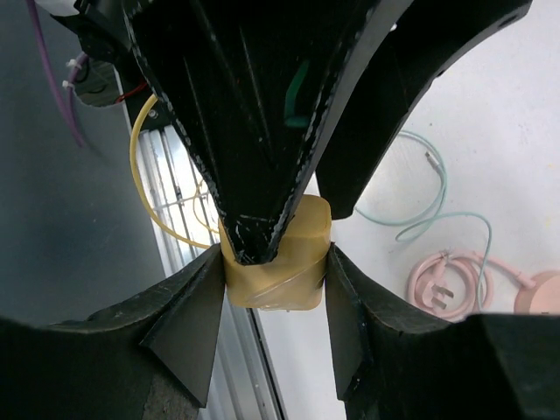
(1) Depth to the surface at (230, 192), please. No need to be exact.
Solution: Its depth is about 105mm.
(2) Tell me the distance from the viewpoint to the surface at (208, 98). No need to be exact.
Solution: Approximately 98mm.
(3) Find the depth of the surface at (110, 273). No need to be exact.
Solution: 446mm, roughly.
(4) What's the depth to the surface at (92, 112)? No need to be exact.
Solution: Its depth is about 474mm.
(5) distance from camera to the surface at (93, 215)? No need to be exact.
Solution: Looks like 456mm.
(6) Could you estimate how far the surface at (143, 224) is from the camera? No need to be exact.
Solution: About 451mm from the camera.
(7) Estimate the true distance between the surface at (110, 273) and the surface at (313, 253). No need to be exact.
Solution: approx 405mm
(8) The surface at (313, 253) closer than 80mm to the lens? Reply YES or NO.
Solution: NO
